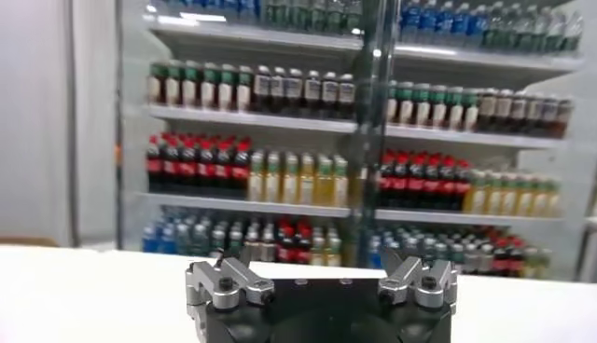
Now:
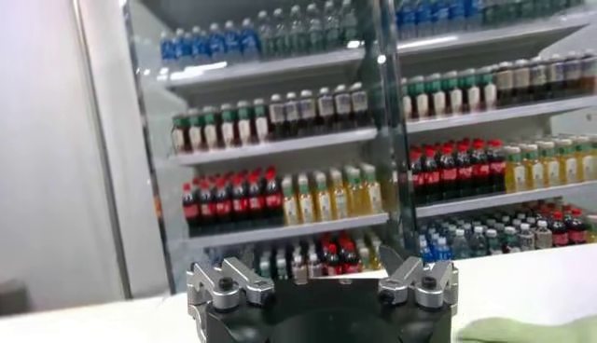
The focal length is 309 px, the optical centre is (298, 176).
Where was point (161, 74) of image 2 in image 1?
[149, 12]
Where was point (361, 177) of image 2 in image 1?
[331, 168]
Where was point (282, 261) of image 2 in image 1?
[237, 234]
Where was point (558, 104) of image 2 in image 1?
[529, 141]
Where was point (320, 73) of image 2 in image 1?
[314, 54]
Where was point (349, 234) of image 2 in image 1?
[308, 221]
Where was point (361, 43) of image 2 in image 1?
[361, 34]
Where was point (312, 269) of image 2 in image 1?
[265, 247]
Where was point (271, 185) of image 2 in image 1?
[241, 157]
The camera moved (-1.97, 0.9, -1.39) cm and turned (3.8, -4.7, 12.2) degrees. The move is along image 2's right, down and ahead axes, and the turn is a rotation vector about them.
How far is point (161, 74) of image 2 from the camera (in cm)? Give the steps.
In image 1: (149, 12)
Lens distortion: small
Corrected for the turn = (149, 12) rotated by (-3.8, 4.7, -12.2) degrees = (156, 73)
Disparity in x = 156 - 161 = -5 px, too small to triangulate
Depth ~ 129.7 cm
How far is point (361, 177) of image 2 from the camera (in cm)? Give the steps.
In image 1: (331, 168)
Lens distortion: small
Corrected for the turn = (331, 168) rotated by (-3.8, 4.7, -12.2) degrees = (356, 179)
Disparity in x = 356 - 361 = -5 px, too small to triangulate
Depth ~ 135.5 cm
